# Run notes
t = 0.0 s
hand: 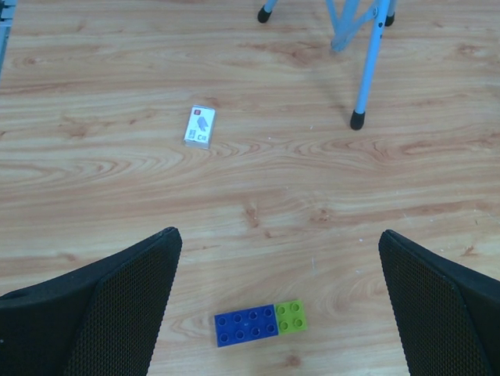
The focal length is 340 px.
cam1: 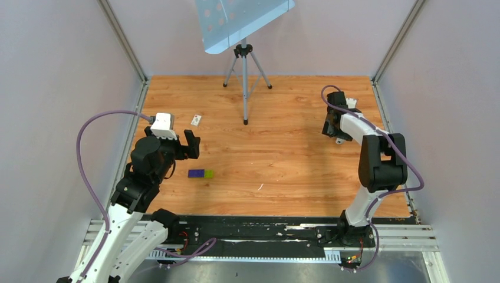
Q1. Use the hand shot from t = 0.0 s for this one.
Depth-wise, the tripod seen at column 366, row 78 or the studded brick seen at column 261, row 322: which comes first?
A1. The studded brick is closer.

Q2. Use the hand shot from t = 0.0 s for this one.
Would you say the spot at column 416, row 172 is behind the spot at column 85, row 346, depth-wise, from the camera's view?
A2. Yes

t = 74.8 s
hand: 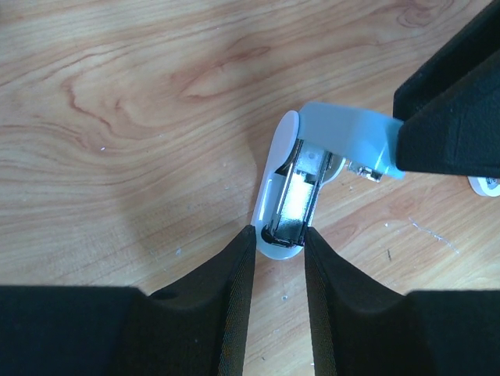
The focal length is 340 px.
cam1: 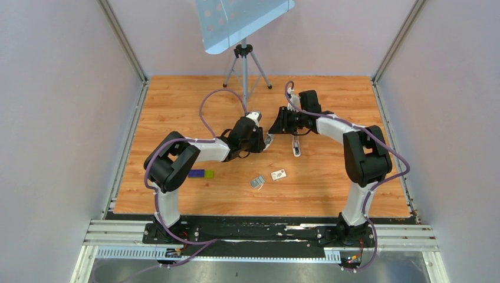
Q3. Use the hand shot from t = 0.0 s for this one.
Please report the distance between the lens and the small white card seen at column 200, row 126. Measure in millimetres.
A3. About 457 millimetres.

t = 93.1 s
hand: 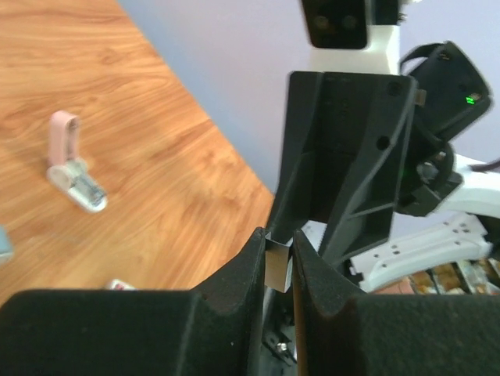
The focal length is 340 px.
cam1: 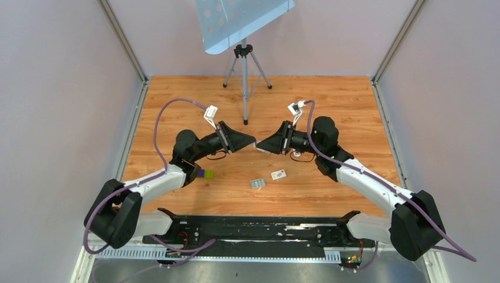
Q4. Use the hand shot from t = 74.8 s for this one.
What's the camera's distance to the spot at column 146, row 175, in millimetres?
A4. 148 millimetres.

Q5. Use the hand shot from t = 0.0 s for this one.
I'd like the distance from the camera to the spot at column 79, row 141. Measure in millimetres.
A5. I'd say 459 millimetres.

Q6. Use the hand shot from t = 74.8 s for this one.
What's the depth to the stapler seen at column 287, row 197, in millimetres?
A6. About 143 millimetres.

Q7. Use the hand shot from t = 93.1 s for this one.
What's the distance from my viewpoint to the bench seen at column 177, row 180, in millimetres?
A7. Looks like 539 millimetres.

